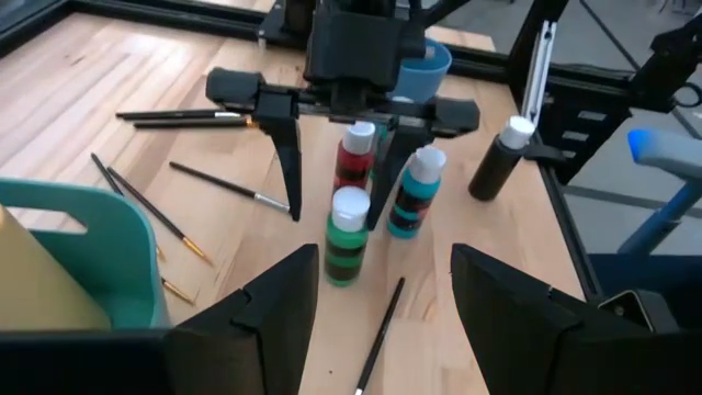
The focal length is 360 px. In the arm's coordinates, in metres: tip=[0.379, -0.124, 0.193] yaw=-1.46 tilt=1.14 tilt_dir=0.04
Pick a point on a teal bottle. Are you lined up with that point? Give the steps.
Teal bottle: at (417, 198)
Going straight down, the gripper lands: below the image
Gap right in the image: about 0.066 m
Gap up in the image: about 0.160 m
Image right, in the arm's axes = (cos(yaw), sin(yaw)) = (cos(-1.46), sin(-1.46)) = (0.111, -0.994)
Image up, in the arm's axes = (-sin(yaw), cos(yaw)) = (0.994, 0.111)
Move = gap right * image right + gap up * image up = 0.066 * (0.111, -0.994) + 0.160 * (0.994, 0.111) = (0.166, -0.048) m
New position = tip + move = (0.379, -0.124) + (0.166, -0.048) = (0.545, -0.172) m
Distance to move = sqrt(0.166^2 + (-0.048)^2) = 0.173 m
Lined up (within 0.02 m)? 0.173 >= 0.02, so no
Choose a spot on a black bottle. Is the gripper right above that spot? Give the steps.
Black bottle: at (499, 159)
Going straight down, the gripper lands: below the image
Gap right in the image: about 0.160 m
Gap up in the image: about 0.225 m
Image right, in the arm's axes = (cos(yaw), sin(yaw)) = (cos(-1.46), sin(-1.46)) = (0.111, -0.994)
Image up, in the arm's axes = (-sin(yaw), cos(yaw)) = (0.994, 0.111)
Move = gap right * image right + gap up * image up = 0.160 * (0.111, -0.994) + 0.225 * (0.994, 0.111) = (0.241, -0.134) m
New position = tip + move = (0.379, -0.124) + (0.241, -0.134) = (0.620, -0.258) m
Distance to move = sqrt(0.241^2 + (-0.134)^2) = 0.276 m
Lined up (within 0.02 m)? 0.276 >= 0.02, so no
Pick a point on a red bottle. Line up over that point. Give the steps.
Red bottle: at (357, 165)
Going straight down, the gripper lands: below the image
Gap right in the image: about 0.011 m
Gap up in the image: about 0.188 m
Image right, in the arm's axes = (cos(yaw), sin(yaw)) = (cos(-1.46), sin(-1.46)) = (0.111, -0.994)
Image up, in the arm's axes = (-sin(yaw), cos(yaw)) = (0.994, 0.111)
Move = gap right * image right + gap up * image up = 0.011 * (0.111, -0.994) + 0.188 * (0.994, 0.111) = (0.188, 0.010) m
New position = tip + move = (0.379, -0.124) + (0.188, 0.010) = (0.567, -0.114) m
Distance to move = sqrt(0.188^2 + 0.010^2) = 0.188 m
Lined up to begin with (within 0.02 m)? 0.188 >= 0.02, so no
